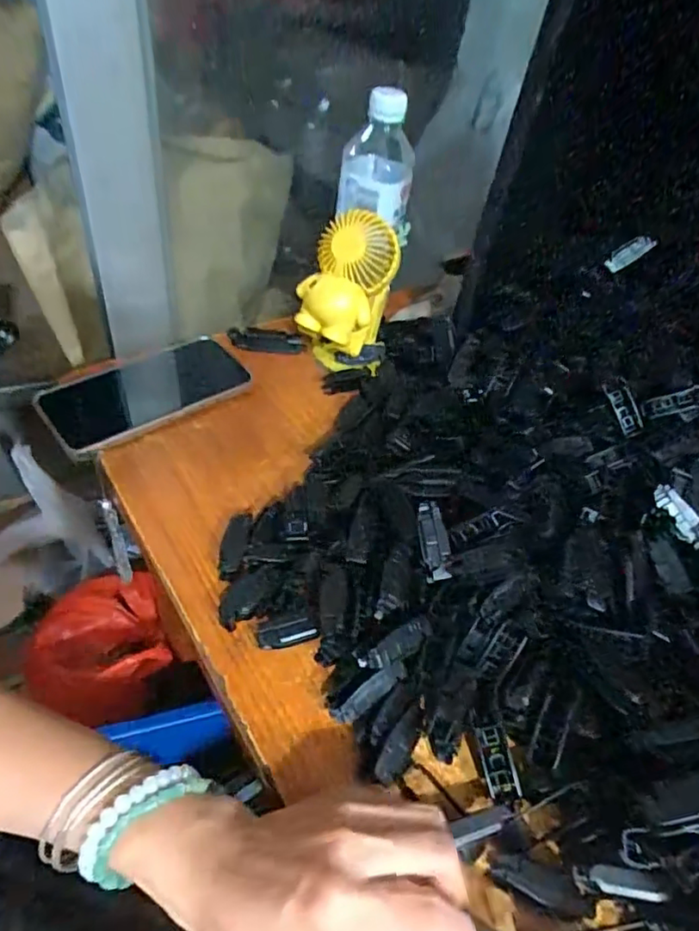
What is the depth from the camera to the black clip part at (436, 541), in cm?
36.5
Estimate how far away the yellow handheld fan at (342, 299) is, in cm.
51.5
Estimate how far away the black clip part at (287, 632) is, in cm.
35.4
